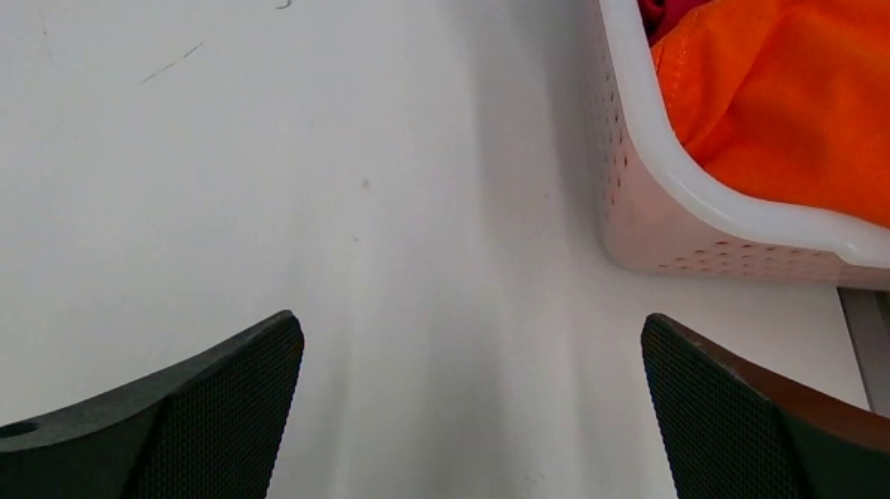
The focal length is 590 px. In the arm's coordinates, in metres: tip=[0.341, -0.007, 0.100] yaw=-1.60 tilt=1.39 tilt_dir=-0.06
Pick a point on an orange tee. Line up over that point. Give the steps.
Orange tee: pixel (810, 93)
Spot straight below the gripper: (431, 413)
Gap right in the picture ~ 0.098 m
Gap up in the picture ~ 0.071 m
Picture right, in the arm's axes = (cos(yaw), sin(yaw)) = (cos(-1.60), sin(-1.60)) = (-0.029, -1.000)
Picture up, in the arm's axes = (-sin(yaw), cos(yaw)) = (1.000, -0.029)
Move = gap right * picture right + gap up * picture up = 0.098 * (-0.029, -1.000) + 0.071 * (1.000, -0.029) = (0.068, -0.100) m
New position = tip + move = (0.341, -0.007) + (0.068, -0.100) = (0.409, -0.107) m
Length of the move = sqrt(0.068**2 + (-0.100)**2) = 0.121 m
Lined up before moving (within 0.02 m)? 0.121 >= 0.02, so no
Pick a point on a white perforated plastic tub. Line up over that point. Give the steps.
White perforated plastic tub: pixel (701, 227)
Spot straight below the gripper: (431, 413)
Gap right in the picture ~ 0.065 m
Gap up in the picture ~ 0.032 m
Picture right, in the arm's axes = (cos(yaw), sin(yaw)) = (cos(-1.60), sin(-1.60)) = (-0.029, -1.000)
Picture up, in the arm's axes = (-sin(yaw), cos(yaw)) = (1.000, -0.029)
Move = gap right * picture right + gap up * picture up = 0.065 * (-0.029, -1.000) + 0.032 * (1.000, -0.029) = (0.030, -0.066) m
New position = tip + move = (0.341, -0.007) + (0.030, -0.066) = (0.371, -0.073) m
Length of the move = sqrt(0.030**2 + (-0.066)**2) = 0.072 m
Lined up before moving (within 0.02 m)? 0.072 >= 0.02, so no
